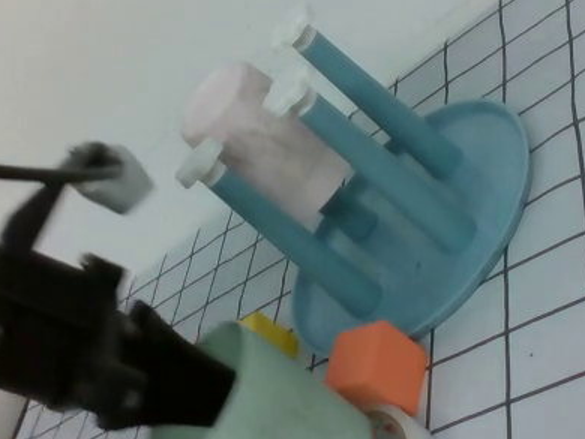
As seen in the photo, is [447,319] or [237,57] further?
[237,57]

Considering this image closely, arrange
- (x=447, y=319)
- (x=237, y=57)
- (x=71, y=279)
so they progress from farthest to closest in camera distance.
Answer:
(x=237, y=57) > (x=447, y=319) > (x=71, y=279)

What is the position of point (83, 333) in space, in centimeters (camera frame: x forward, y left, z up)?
(32.0, 7.3, -4.0)

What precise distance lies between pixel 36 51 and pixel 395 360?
0.353 meters

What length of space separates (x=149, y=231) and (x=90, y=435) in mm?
166

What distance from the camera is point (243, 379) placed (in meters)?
0.341

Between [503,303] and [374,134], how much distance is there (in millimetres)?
180

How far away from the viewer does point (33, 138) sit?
67.2 cm

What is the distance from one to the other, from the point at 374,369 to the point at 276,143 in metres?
0.128

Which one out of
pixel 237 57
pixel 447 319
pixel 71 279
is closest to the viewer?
pixel 71 279

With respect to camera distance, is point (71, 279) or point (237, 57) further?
point (237, 57)

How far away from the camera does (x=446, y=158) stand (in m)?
0.490

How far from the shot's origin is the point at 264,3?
1.939 feet

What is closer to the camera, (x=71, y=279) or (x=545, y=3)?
(x=71, y=279)

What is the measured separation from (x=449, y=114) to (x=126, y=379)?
0.921ft

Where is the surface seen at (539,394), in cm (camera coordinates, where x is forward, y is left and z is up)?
(36.8, -10.0, -7.2)

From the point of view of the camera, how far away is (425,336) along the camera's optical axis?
0.440m

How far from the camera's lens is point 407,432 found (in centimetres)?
38.4

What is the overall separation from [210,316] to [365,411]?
232 millimetres

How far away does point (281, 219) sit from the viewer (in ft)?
1.476

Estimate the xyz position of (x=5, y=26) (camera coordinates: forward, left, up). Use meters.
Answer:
(0.610, 0.190, 0.128)

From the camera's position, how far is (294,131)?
462mm

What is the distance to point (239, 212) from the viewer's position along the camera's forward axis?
1.458 feet
